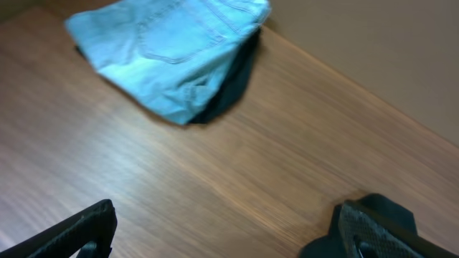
Answer right or left: where is the black fabric @ (325, 246) relative to the jeans @ (160, 45) in the photo? -> Right
From the dark garment @ (233, 87), in which camera directions and by how much does the jeans @ (160, 45) lie? Left/right, up/down, forward/back please. In centimetres, please. -> Left by 13.1 centimeters, then up by 7.3 centimeters, then back by 0.7 centimeters
Which way in the image, up or down, should the robot move the dark garment @ (233, 87) to put it at the black fabric @ (325, 246)? -> Down
